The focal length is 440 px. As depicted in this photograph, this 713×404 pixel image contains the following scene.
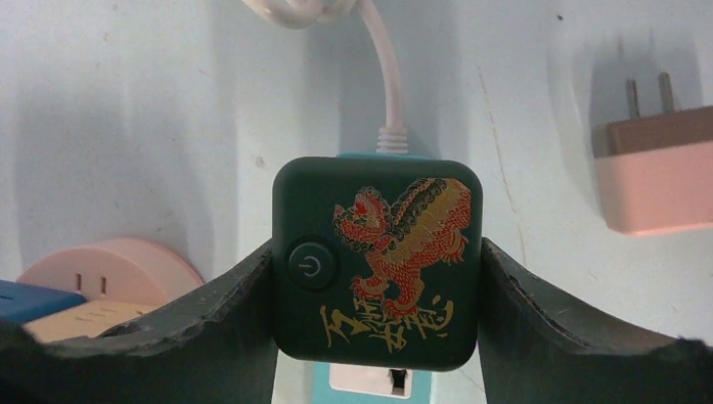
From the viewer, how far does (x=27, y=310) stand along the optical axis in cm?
17.2

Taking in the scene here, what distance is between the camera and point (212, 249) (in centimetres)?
20.7

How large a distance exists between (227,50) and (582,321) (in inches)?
7.13

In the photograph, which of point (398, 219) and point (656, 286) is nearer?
point (398, 219)

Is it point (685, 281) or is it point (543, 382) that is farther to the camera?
point (685, 281)

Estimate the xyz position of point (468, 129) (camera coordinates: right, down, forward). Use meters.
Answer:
(0.047, -0.031, 0.183)

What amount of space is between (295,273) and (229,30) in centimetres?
13.3

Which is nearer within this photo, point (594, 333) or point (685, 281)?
point (594, 333)

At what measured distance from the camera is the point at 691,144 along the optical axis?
14.5 centimetres

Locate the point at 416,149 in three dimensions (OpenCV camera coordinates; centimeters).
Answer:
(2.6, -2.2, 18.8)

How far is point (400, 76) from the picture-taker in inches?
7.36

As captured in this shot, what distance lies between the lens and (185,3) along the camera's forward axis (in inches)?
7.96

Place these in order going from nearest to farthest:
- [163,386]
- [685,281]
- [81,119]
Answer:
[163,386] → [685,281] → [81,119]

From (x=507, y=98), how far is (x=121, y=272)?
18.0cm

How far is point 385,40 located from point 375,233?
108 millimetres

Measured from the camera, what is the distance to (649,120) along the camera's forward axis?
0.484ft

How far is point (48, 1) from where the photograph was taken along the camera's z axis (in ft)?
0.704

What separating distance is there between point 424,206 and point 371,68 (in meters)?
0.099

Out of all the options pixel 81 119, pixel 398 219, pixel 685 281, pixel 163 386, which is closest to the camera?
pixel 163 386

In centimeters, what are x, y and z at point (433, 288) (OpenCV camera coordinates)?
(2.0, 2.2, 11.2)

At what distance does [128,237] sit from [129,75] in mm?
76

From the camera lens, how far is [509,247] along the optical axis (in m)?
0.183

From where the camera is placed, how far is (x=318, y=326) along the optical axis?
117 millimetres
